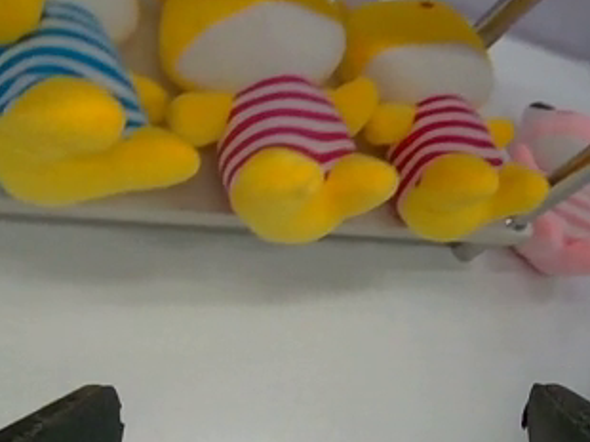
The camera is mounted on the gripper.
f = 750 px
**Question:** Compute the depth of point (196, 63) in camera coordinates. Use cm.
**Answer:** The depth is 44 centimeters.

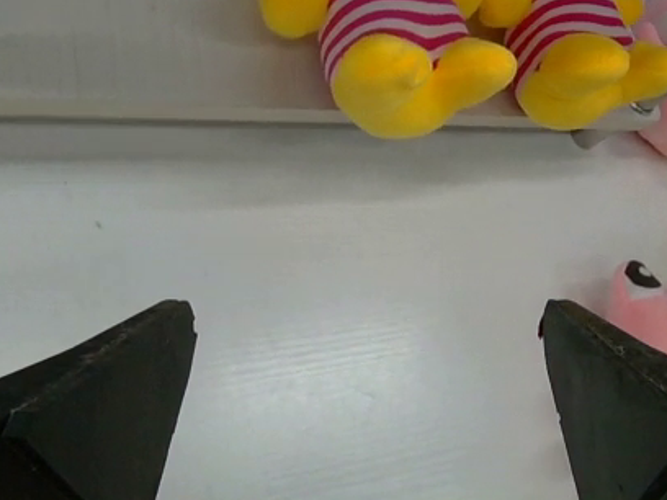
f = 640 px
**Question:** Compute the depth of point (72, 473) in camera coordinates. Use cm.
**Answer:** The depth is 10 centimeters.

